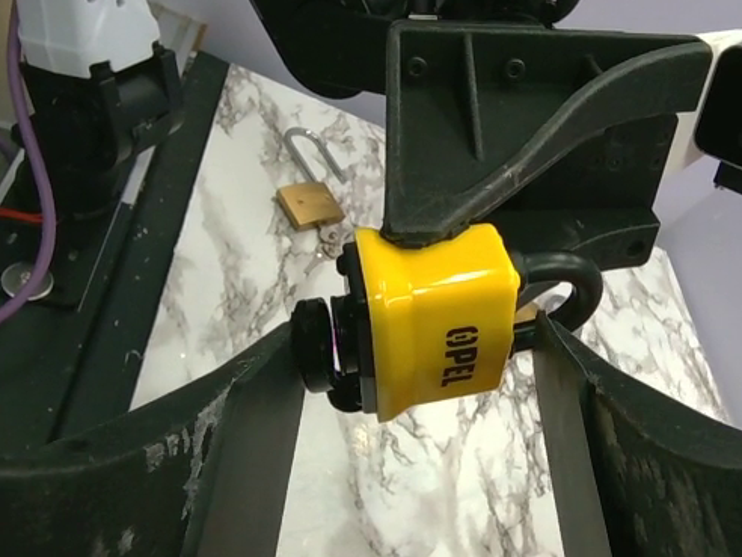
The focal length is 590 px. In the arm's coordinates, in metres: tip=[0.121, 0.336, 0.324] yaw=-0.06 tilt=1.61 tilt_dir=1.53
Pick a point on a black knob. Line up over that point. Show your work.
Black knob: pixel (318, 347)
Spot straight below the gripper: (418, 338)
Offset right in the image ~ -0.024 m
Offset up in the image ~ -0.008 m
Image right, in the arm's axes = (cos(yaw), sin(yaw)) = (cos(-0.06), sin(-0.06)) = (0.998, -0.060)
Image up, in the arm's axes = (-sin(yaw), cos(yaw)) = (0.060, 0.998)
Move = offset right * image right + offset up * image up = -0.024 * (0.998, -0.060) + (-0.008) * (0.060, 0.998) = (-0.024, -0.007) m
New position = tip + move = (0.121, 0.336) + (-0.024, -0.007) = (0.097, 0.329) m
Length of the move = sqrt((-0.024)**2 + (-0.007)**2) = 0.025 m
Lined up before the move (within 0.02 m)? 0.025 >= 0.02, so no
